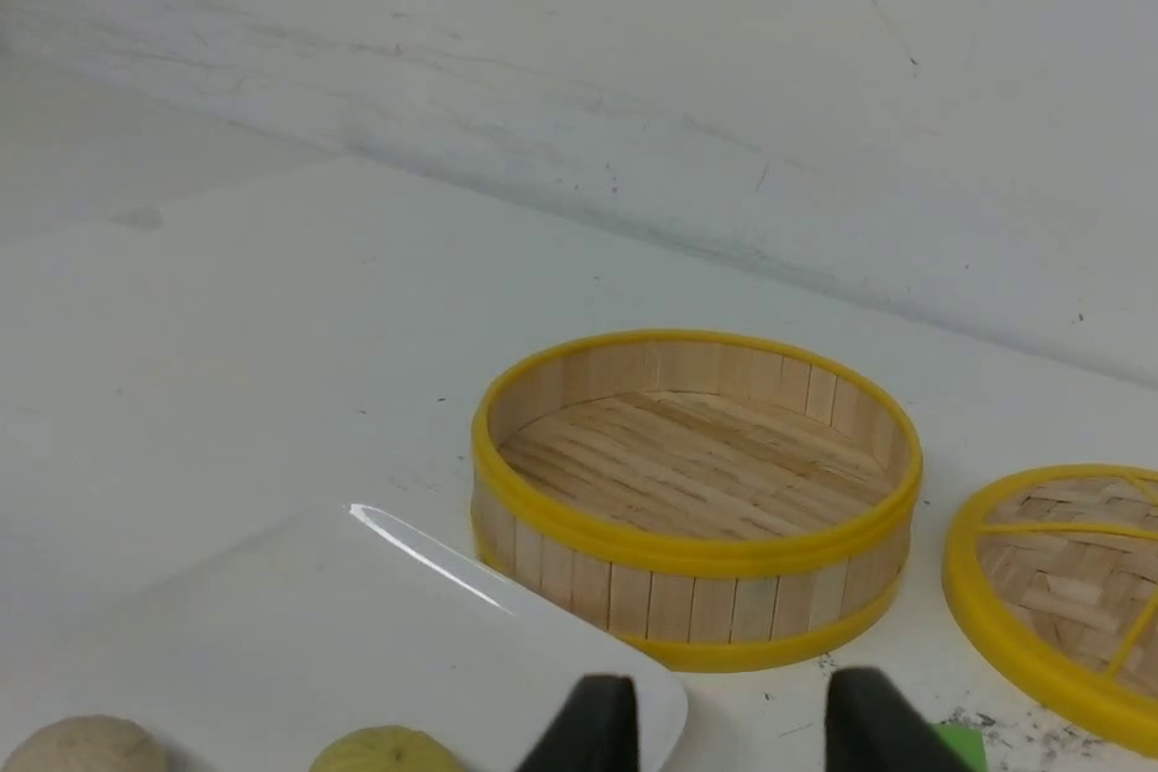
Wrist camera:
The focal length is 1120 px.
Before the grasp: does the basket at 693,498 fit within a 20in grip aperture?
Yes.
